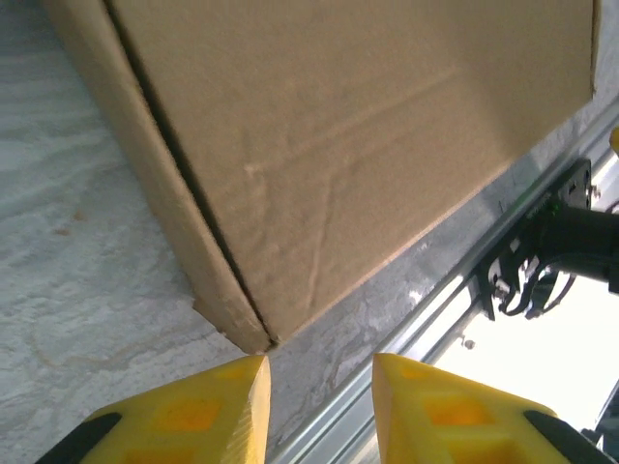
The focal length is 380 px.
> how far do I still have to push forward to be even with the box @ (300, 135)
Approx. 58 mm.
> How do I reposition the tool tip sideways and up or down so it's aimed at the box?
Left by 7 mm, up by 46 mm.
